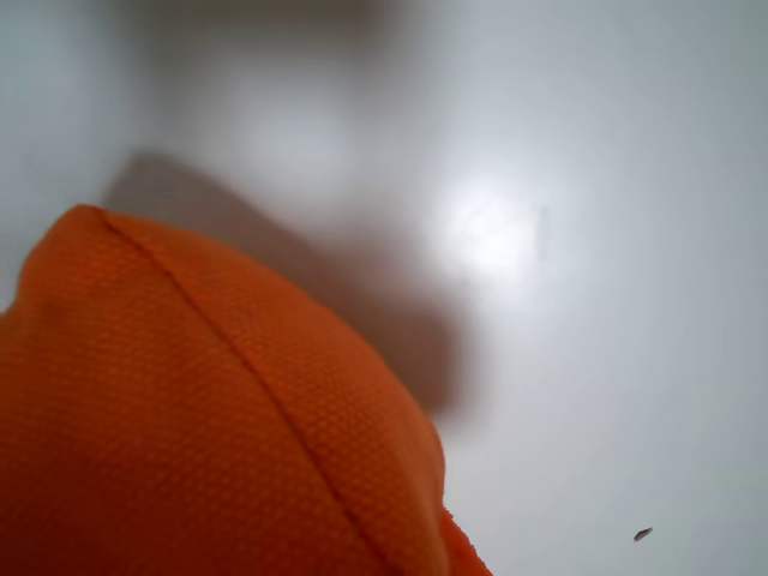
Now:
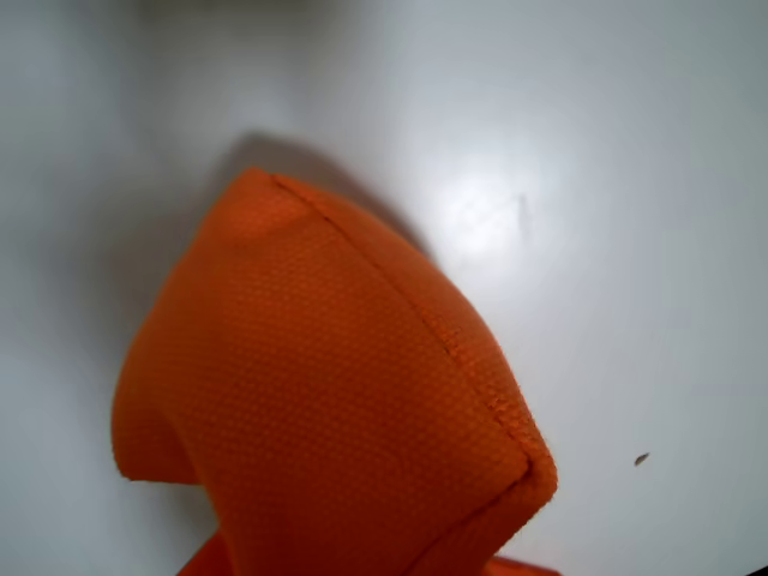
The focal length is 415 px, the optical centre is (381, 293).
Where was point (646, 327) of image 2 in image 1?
[675, 384]
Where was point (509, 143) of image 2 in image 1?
[539, 131]
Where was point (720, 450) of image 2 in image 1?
[731, 530]
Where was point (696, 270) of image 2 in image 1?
[745, 321]
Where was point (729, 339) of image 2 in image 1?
[766, 406]
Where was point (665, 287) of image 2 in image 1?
[705, 338]
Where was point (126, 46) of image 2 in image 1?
out of view
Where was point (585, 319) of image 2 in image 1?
[603, 368]
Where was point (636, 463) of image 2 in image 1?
[636, 538]
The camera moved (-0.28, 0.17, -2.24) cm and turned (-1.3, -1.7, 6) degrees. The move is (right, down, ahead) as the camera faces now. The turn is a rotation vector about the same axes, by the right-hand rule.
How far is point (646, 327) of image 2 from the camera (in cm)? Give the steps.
Same point in image 1: (675, 384)
Lens distortion: small
With the camera's turn undone = (675, 384) rotated by (1.3, 1.7, -6) degrees = (700, 344)
Disparity in x = 700 - 646 = 54 px
Pixels from centre = 700 - 381 = 319 px
Depth = (focal length * move right - pixels from centre * move ahead) / disparity = (415 * (-0.28) - 319 * (-2.24)) / 54 = (-116.2 - (-714.56)) / 54 = 598.36 / 54 = 11.1 cm
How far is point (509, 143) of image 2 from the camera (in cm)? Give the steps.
Same point in image 1: (539, 131)
Lens distortion: small
With the camera's turn undone = (539, 131) rotated by (1.3, 1.7, -6) degrees = (536, 101)
Disparity in y = 101 - 143 = -42 px
Pixels from centre = 101 - 293 = -192 px
Depth = (focal length * move down - pixels from centre * move ahead) / disparity = (415 * 0.17 - (-192) * (-2.24)) / (-42) = (70.55 - 430.08) / (-42) = -359.53 / (-42) = 8.6 cm
